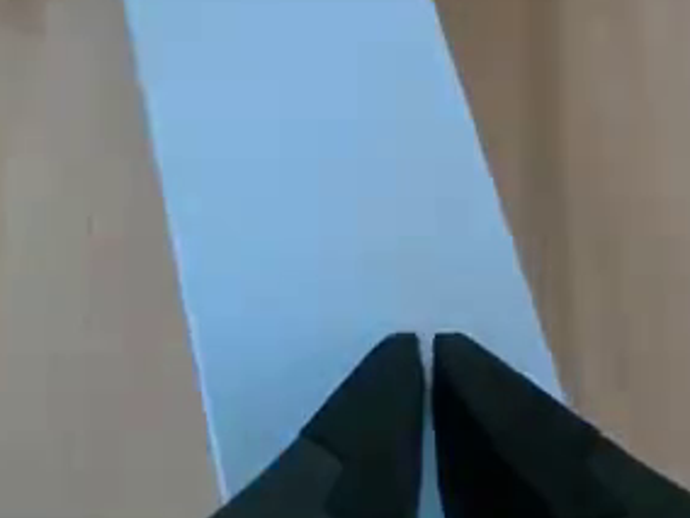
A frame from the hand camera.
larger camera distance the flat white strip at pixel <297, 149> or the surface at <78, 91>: The surface at <78, 91>.
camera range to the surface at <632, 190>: 175 millimetres.
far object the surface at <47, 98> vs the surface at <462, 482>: The surface at <47, 98>.
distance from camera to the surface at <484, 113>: 177 millimetres.
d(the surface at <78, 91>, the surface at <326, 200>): 85 millimetres.
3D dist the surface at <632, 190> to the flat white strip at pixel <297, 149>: 93 millimetres.
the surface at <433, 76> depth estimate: 119 millimetres.
